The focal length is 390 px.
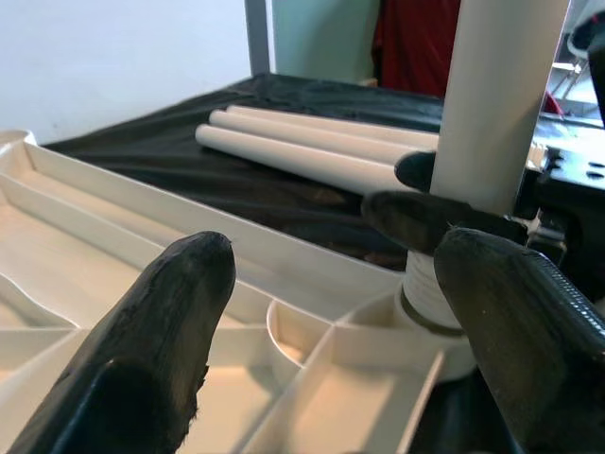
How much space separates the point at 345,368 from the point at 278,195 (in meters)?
0.201

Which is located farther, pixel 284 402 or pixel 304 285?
pixel 304 285

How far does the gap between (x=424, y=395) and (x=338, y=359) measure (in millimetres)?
44

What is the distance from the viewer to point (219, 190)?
368 millimetres

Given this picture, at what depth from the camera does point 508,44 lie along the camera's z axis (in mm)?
127

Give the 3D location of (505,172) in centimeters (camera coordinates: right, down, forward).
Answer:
(7.6, -2.1, 14.7)

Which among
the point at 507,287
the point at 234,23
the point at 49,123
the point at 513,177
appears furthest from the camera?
the point at 234,23

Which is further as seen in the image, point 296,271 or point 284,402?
point 296,271

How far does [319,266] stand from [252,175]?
0.616 feet

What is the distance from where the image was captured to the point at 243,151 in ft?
1.357

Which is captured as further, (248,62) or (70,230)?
(248,62)

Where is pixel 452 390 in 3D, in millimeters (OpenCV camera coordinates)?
(68, 76, 179)

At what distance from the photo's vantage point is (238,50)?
85.3 cm

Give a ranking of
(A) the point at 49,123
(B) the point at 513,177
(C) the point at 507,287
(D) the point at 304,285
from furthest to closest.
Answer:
(A) the point at 49,123, (D) the point at 304,285, (B) the point at 513,177, (C) the point at 507,287

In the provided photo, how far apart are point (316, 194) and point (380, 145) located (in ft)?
0.282

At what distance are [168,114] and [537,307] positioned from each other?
613 millimetres

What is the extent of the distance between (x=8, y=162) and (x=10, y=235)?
12.1 centimetres

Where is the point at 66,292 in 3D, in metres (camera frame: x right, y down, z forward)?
(-0.149, 0.040, 0.236)

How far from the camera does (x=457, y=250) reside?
9.0cm

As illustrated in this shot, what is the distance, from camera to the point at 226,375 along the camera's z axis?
18.2 centimetres

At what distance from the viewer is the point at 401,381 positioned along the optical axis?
0.585ft

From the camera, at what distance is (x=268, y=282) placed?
0.245 meters

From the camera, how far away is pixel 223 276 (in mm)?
90
